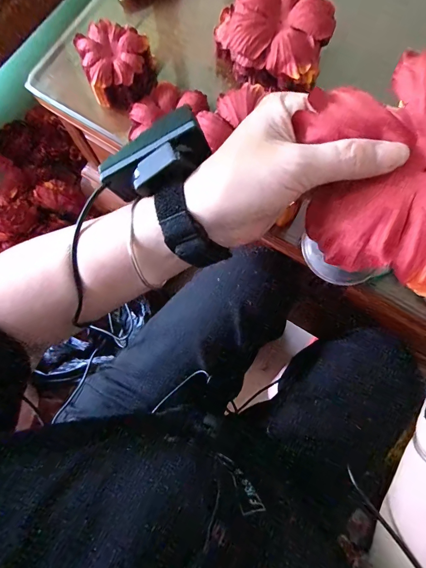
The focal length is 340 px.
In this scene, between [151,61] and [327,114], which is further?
[151,61]

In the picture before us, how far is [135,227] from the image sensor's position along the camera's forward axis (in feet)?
0.702

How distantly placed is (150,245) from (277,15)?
0.345 m

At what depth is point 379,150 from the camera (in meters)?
0.182

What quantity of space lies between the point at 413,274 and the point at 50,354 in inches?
28.17

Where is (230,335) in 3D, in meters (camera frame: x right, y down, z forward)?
(0.022, 0.066, 0.426)

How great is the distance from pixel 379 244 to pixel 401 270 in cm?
1.9

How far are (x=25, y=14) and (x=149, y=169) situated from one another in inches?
34.37

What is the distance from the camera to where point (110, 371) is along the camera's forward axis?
467 millimetres

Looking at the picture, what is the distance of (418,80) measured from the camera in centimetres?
17.5

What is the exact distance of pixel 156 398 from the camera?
0.419m

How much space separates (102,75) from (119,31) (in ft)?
0.181

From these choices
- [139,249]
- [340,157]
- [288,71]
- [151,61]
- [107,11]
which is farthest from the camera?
[107,11]

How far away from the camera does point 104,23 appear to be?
1.320 feet

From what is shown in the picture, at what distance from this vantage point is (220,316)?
427 mm

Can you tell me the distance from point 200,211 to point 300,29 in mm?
314

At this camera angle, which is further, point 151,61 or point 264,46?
point 151,61

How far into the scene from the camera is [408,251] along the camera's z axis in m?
0.181

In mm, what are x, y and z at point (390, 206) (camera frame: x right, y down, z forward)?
(100, -43, 188)

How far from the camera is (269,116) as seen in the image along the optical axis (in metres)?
0.194

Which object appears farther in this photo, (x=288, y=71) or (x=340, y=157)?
(x=288, y=71)

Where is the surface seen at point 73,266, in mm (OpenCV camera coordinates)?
(-97, -11, 236)

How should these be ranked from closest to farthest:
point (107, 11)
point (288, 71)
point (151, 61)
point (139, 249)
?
point (139, 249) → point (288, 71) → point (151, 61) → point (107, 11)
